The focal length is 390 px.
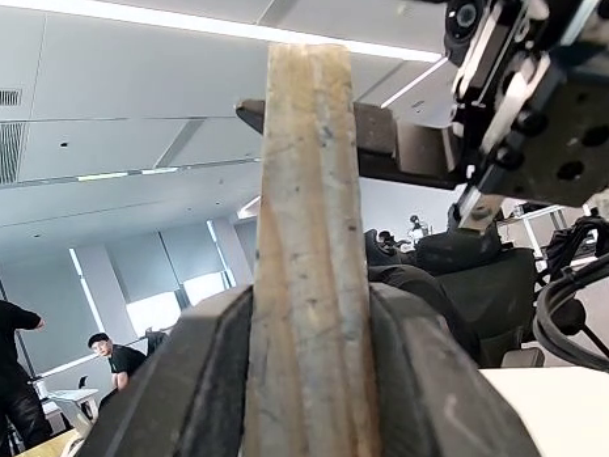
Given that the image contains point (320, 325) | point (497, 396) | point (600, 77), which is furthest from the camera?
point (600, 77)

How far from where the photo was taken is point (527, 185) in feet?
0.47

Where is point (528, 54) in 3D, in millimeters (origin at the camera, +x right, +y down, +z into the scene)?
(70, -54, 130)

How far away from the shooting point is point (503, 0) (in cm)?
13.1

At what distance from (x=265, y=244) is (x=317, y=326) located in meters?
0.02

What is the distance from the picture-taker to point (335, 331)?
0.269 feet

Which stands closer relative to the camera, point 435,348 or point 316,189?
point 435,348

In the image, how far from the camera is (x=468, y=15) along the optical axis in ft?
0.51

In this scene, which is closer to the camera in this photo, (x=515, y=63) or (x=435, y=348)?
(x=435, y=348)

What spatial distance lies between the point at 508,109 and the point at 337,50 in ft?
0.20

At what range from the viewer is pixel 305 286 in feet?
0.28

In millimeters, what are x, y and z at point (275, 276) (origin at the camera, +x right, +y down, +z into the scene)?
(-6, 11, 87)

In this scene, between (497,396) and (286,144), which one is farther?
(286,144)

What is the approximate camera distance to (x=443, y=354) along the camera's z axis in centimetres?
6.2

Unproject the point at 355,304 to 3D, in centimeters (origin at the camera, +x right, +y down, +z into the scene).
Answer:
(1.1, 1.7, 8.5)

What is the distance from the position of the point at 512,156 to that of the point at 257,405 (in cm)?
11.4

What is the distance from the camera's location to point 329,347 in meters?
0.08

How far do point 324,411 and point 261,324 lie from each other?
2.2cm

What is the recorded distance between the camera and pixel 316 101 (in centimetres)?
10.6

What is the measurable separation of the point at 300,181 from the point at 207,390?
0.179 feet

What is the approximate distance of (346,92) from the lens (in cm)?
10.8

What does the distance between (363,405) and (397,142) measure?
10.9 cm

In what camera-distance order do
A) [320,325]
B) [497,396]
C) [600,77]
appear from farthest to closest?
[600,77] > [320,325] > [497,396]
